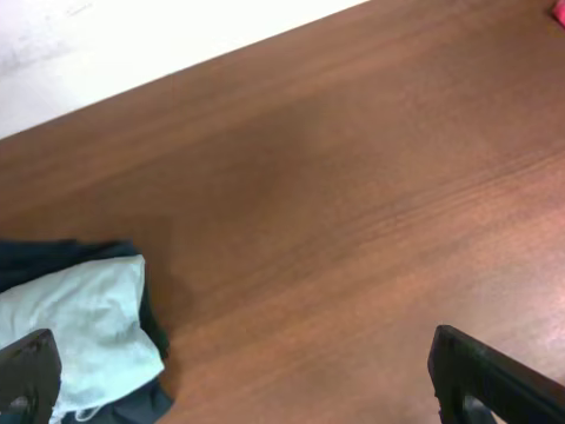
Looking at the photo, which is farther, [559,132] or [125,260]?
[559,132]

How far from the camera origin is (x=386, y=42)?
69.8 cm

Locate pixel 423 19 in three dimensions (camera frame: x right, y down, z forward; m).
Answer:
(0.255, -0.353, 0.721)

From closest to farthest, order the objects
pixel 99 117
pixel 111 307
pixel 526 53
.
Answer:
pixel 111 307 → pixel 99 117 → pixel 526 53

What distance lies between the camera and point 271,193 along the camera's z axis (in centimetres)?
58.4

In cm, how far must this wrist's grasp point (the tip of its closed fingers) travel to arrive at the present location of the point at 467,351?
5.0

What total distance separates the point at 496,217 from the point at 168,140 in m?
0.51

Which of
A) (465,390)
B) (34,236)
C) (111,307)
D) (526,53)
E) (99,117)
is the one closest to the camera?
(465,390)

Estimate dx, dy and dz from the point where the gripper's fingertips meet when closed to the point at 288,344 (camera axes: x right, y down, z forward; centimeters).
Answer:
(1.7, 14.1, 41.2)

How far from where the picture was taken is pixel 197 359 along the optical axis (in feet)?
1.62

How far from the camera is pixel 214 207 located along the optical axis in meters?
0.57

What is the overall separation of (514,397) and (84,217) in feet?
1.97

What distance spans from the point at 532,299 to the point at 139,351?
51.2 cm

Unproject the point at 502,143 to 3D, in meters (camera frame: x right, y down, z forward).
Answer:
(0.341, -0.108, 0.627)

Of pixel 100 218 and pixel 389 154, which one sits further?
pixel 389 154

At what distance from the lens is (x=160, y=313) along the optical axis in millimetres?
513

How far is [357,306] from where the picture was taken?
52.8 cm

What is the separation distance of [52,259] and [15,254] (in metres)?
0.06

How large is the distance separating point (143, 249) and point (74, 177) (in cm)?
17.4

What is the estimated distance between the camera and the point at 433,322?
525mm

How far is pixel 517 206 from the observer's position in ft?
1.93

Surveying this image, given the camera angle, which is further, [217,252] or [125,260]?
[217,252]

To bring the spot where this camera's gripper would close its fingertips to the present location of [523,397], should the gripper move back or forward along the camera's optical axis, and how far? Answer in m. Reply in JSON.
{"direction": "back", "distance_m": 0.026}

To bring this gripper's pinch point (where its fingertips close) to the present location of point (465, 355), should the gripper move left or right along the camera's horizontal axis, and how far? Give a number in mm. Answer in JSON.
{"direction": "right", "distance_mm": 48}

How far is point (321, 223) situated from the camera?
57.0cm

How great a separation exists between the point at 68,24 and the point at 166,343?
453mm

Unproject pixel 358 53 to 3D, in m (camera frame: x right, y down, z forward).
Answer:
(0.132, -0.280, 0.688)
